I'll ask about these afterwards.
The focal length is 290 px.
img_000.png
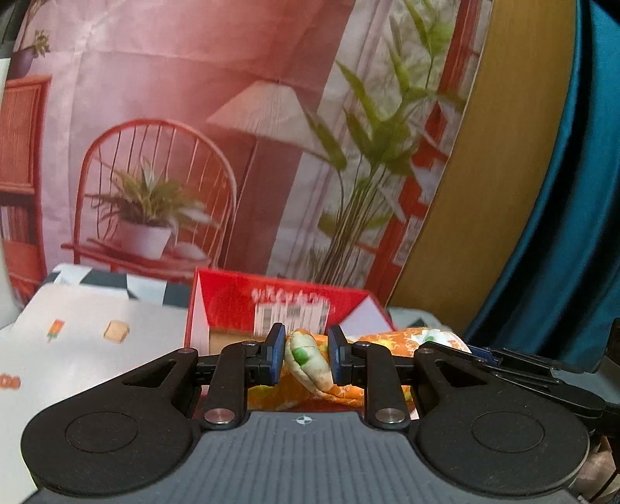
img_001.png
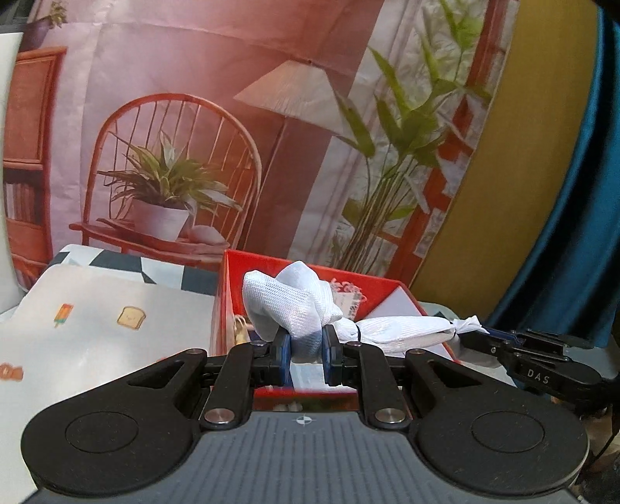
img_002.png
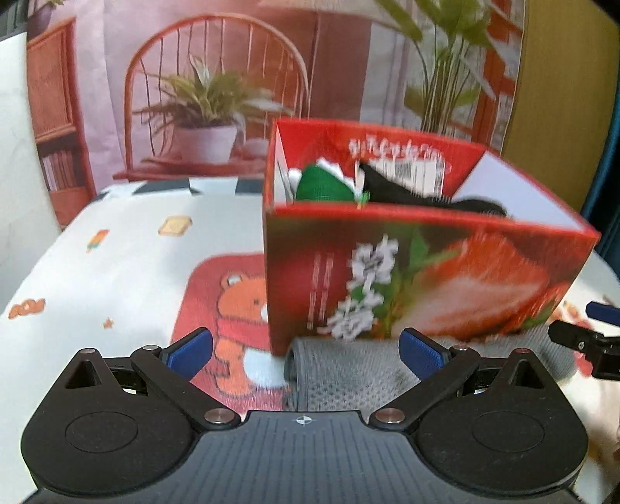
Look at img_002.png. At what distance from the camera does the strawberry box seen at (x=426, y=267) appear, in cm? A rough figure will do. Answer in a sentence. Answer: The strawberry box seen at (x=426, y=267) has a depth from the camera of 16 centimetres.
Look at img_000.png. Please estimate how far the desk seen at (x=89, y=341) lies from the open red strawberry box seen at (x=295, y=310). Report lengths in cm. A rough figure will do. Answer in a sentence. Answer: The direct distance between the desk seen at (x=89, y=341) and the open red strawberry box seen at (x=295, y=310) works out to 34 centimetres.
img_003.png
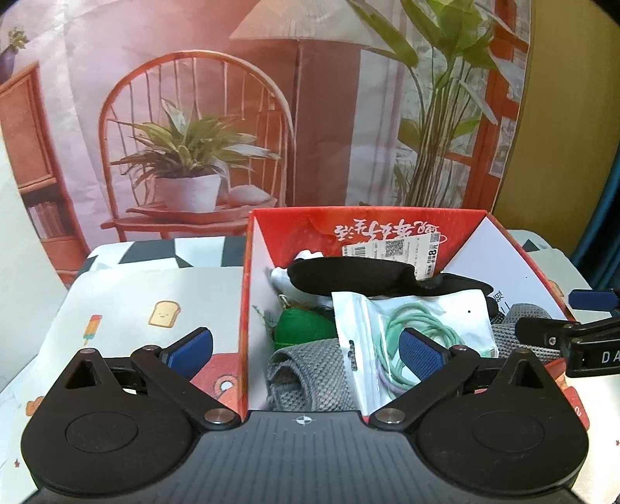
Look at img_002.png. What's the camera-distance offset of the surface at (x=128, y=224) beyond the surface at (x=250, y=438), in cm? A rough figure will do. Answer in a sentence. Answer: The difference in camera distance, the surface at (x=128, y=224) minus the surface at (x=250, y=438), is 30 centimetres.
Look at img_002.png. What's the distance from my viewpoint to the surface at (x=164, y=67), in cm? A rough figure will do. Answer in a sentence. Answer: Measured from the camera, the surface at (x=164, y=67) is 44 centimetres away.
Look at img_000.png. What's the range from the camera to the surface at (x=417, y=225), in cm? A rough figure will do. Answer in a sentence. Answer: Along the camera's viewing axis, the surface at (x=417, y=225) is 76 centimetres out.
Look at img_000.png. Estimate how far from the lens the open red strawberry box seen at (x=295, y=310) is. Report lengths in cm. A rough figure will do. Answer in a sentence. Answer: As far as I can tell, the open red strawberry box seen at (x=295, y=310) is 47 centimetres from the camera.
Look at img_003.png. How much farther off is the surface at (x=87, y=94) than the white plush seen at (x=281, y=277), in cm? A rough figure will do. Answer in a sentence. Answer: Relative to the white plush seen at (x=281, y=277), the surface at (x=87, y=94) is further back by 8 centimetres.
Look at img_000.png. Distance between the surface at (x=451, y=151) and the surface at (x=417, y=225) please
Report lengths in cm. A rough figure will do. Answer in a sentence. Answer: The surface at (x=417, y=225) lies at a distance from the surface at (x=451, y=151) of about 23 centimetres.
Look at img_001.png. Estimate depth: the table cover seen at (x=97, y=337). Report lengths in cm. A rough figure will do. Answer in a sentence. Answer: In camera coordinates, the table cover seen at (x=97, y=337) has a depth of 31 centimetres.
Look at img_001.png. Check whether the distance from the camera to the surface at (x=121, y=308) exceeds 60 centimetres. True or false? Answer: False.
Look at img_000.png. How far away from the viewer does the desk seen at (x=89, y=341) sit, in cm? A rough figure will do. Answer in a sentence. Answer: Relative to the camera, the desk seen at (x=89, y=341) sits at a depth of 33 centimetres.
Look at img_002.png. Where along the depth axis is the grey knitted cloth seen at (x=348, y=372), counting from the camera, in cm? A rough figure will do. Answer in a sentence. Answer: The estimated depth of the grey knitted cloth seen at (x=348, y=372) from the camera is 16 centimetres.
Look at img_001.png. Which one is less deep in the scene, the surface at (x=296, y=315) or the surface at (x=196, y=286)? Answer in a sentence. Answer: When the surface at (x=296, y=315) and the surface at (x=196, y=286) are compared by distance to the camera, the closer is the surface at (x=296, y=315).
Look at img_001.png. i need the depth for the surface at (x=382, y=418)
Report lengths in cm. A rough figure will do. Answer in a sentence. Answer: As far as I can tell, the surface at (x=382, y=418) is 6 centimetres from the camera.
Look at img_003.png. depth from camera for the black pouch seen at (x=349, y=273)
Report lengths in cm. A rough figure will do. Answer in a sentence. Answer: The black pouch seen at (x=349, y=273) lies at roughly 25 centimetres from the camera.
